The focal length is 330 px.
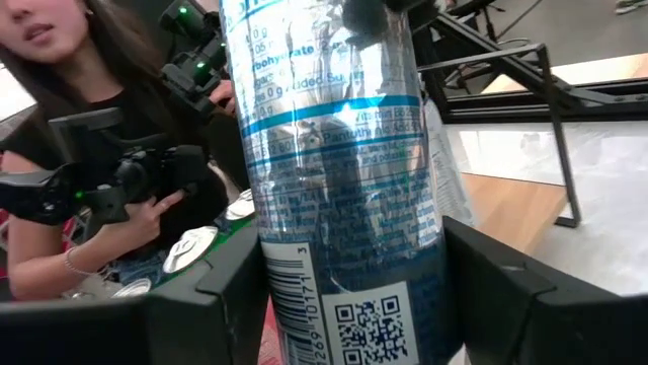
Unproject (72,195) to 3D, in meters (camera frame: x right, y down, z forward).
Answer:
(-0.275, 0.015, 0.355)

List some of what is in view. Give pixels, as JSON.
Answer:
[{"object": "person", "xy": [61, 152]}]

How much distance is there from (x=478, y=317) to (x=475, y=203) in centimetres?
28.4

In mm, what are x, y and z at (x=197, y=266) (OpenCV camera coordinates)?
(-28, 19, 72)

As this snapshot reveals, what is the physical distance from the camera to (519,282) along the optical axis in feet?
0.22

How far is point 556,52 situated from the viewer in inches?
87.15

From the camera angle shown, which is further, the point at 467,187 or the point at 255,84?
the point at 467,187

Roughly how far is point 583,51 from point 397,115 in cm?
266.3

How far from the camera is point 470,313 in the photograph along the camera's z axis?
82 millimetres

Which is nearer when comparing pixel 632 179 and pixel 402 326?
pixel 402 326

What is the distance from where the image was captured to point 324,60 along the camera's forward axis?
75 mm

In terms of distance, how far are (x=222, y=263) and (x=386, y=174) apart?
0.04m

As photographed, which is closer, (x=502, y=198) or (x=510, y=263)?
(x=510, y=263)

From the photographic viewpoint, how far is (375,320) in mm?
74

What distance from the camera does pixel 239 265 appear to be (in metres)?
0.07

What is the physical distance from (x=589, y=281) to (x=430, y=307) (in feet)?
0.92

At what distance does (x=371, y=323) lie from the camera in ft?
0.24

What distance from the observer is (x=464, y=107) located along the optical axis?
644 mm
